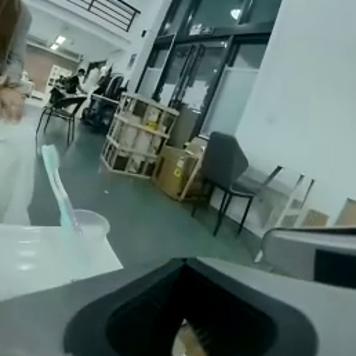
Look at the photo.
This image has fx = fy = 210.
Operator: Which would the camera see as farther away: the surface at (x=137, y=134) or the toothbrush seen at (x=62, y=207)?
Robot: the surface at (x=137, y=134)
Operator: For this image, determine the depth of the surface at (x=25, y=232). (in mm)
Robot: approx. 286 mm
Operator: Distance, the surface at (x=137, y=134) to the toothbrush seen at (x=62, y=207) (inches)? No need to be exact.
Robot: approx. 79 in
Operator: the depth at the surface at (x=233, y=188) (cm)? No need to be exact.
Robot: approx. 159 cm
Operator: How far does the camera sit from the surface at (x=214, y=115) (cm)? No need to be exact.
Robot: approx. 309 cm
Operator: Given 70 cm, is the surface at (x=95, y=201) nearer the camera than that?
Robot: no
